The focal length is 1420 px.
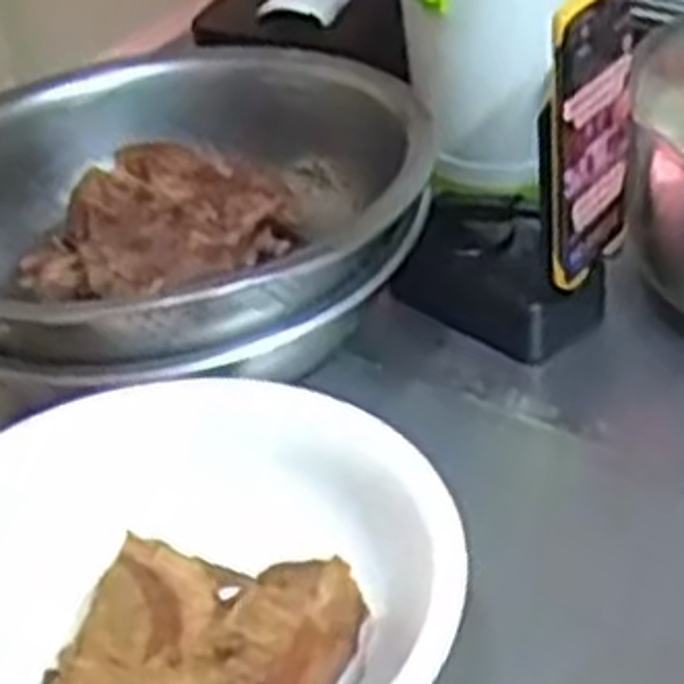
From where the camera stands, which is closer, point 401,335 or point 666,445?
point 666,445

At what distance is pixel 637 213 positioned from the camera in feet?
2.665

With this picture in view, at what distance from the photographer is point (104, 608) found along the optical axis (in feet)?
2.166

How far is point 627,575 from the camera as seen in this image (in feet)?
2.302

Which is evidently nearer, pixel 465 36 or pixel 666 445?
pixel 666 445

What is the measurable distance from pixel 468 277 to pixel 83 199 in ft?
0.765

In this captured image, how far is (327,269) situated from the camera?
732mm

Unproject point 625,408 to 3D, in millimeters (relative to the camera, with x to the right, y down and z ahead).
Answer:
(156, 37, 773)

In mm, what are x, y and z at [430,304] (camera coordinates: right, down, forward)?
(53, -22, 849)

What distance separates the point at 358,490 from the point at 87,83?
0.365 metres

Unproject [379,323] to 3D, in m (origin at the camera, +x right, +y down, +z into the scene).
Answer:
(0.023, -0.011, 0.874)

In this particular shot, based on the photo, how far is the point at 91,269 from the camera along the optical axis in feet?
2.727

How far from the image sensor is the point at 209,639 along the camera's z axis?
61.4cm

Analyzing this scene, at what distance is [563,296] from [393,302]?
12.2 cm

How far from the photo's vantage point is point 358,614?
64.0cm

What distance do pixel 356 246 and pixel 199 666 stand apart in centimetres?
23.1

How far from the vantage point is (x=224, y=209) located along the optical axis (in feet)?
2.837

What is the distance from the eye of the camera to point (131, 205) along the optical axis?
2.828ft

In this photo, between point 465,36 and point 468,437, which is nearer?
point 468,437

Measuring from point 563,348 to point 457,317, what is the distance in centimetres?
6.9

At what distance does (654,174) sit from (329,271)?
19.7 cm
